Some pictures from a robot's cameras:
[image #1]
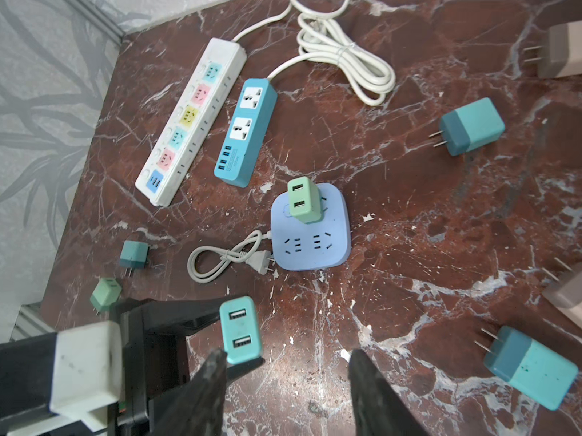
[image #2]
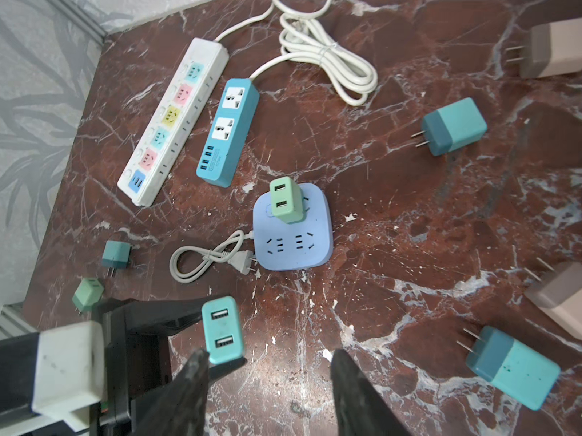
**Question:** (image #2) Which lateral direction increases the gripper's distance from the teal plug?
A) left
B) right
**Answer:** B

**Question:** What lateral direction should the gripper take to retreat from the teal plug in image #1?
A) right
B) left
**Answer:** A

